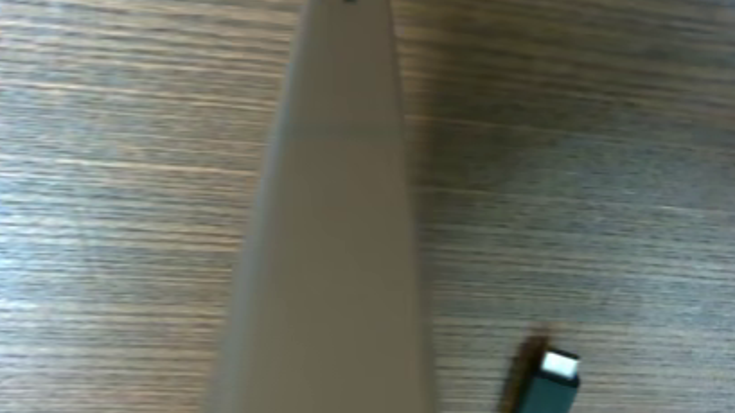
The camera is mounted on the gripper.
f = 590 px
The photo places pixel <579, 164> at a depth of 12.2 centimeters.
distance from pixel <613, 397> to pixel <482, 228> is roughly 6.7 centimeters
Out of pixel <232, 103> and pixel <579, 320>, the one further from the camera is pixel <579, 320>.
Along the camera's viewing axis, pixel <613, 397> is 15.6 centimeters out.
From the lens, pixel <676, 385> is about 15.6 centimeters away.
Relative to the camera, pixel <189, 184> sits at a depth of 11.3 centimeters.
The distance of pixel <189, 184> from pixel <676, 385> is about 13.4 centimeters.
